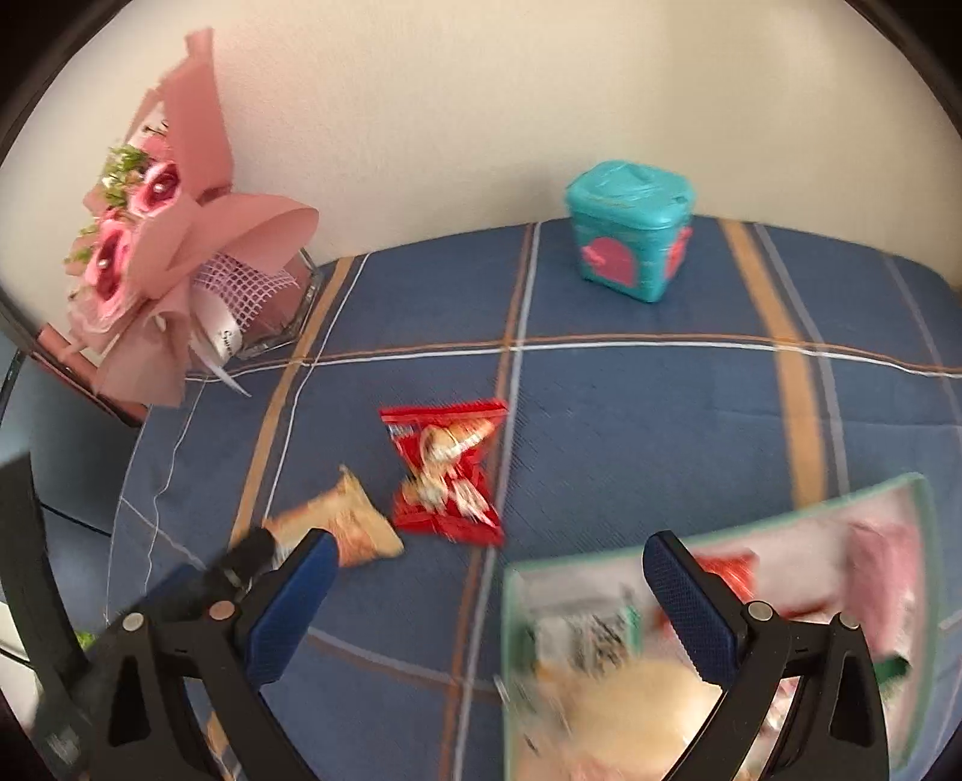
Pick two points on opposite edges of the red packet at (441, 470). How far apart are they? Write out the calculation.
True size ≈ 7.6 cm
Endpoints: (440, 534), (443, 406)
Size in the image = √((443 − 440)² + (534 − 406)²) = 128 px
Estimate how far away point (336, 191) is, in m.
0.316
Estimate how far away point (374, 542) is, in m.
0.211
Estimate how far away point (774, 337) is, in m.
0.207
